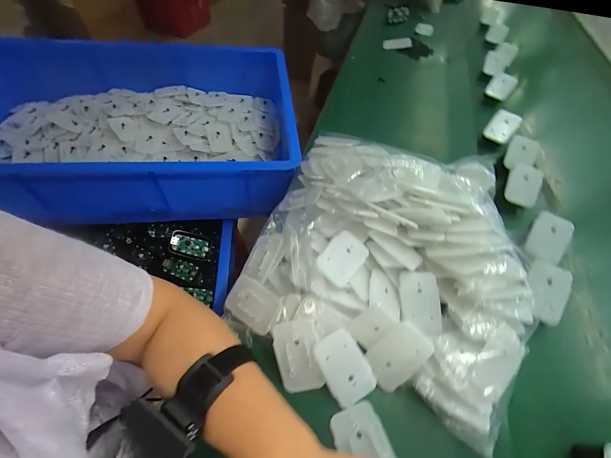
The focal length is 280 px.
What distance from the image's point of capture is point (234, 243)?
663 mm

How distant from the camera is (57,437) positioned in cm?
18.2

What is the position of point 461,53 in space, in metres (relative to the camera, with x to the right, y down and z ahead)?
(0.381, -0.430, 0.688)

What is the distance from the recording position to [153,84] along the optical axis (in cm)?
61.8

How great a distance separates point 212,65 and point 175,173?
1.142 ft

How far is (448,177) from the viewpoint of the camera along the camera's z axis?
385 millimetres

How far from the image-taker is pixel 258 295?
1.029 feet

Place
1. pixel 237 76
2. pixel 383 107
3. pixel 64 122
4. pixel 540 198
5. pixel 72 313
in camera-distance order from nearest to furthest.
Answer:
pixel 72 313, pixel 540 198, pixel 64 122, pixel 237 76, pixel 383 107

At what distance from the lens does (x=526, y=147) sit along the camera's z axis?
1.476 feet

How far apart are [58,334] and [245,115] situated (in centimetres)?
50.9

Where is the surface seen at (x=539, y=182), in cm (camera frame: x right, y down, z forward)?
(33.7, -6.7, 40.5)

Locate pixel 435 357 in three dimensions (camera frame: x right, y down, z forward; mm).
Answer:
(125, 124, 271)

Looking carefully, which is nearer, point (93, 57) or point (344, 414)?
point (344, 414)

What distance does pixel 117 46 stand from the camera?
561 millimetres

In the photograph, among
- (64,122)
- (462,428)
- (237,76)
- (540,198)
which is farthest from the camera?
(237,76)

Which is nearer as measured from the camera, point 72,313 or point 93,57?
point 72,313

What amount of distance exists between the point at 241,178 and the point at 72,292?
28.3 cm

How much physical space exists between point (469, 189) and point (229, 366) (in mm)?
357

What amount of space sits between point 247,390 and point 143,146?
481mm

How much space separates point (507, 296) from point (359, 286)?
0.146 meters

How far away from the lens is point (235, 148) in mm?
561

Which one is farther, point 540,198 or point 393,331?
point 540,198

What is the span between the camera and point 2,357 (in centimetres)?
15.7
